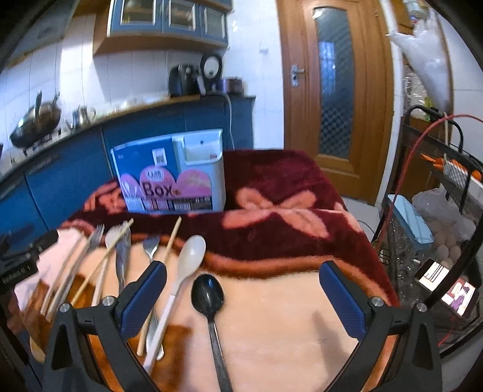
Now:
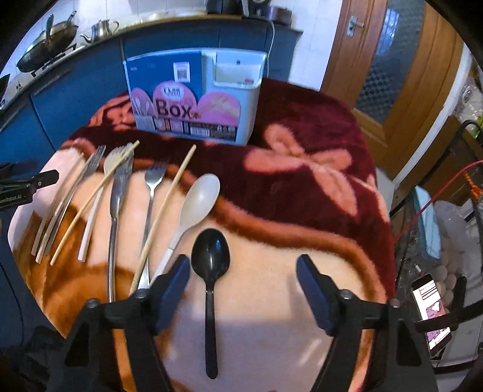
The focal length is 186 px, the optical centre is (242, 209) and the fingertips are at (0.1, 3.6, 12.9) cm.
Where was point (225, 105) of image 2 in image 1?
[198, 180]
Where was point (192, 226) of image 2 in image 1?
[188, 276]
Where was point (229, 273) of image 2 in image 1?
[226, 306]
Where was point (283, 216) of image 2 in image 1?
[263, 255]
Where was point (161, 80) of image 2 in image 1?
[144, 165]
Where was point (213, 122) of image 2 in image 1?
[191, 196]
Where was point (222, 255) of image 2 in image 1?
[216, 291]
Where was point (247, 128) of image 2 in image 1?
[220, 196]
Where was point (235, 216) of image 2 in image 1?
[222, 264]
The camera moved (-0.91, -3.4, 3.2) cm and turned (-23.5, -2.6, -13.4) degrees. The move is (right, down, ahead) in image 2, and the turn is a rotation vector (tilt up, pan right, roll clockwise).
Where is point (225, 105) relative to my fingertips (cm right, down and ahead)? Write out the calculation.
In image 1: (198, 180)
Lens distortion: too large to triangulate
Estimated depth ≈ 18.6 cm
Right of the camera ≈ -1.8 cm
Down from the camera ≈ -11.8 cm
Offset = (right, down, depth) − fingertips = (-1.8, -11.8, 18.6) − (0.1, 3.6, 12.9) = (-1.9, -15.4, 5.7) cm
Between the fingers? no
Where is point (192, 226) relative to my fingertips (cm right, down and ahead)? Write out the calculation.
In image 1: (188, 276)
Lens distortion: too large to triangulate
Estimated depth ≈ 15.2 cm
Right of the camera = (x − centre x) × depth ÷ focal length = (192 − 242) × 15.2 ÷ 186 = -4.1 cm
Down from the camera = (y − centre y) × depth ÷ focal length = (226 − 209) × 15.2 ÷ 186 = 1.4 cm
Offset = (right, down, depth) − fingertips = (-4.1, 1.4, 15.2) − (0.1, 3.6, 12.9) = (-4.2, -2.2, 2.3) cm
Between the fingers? no
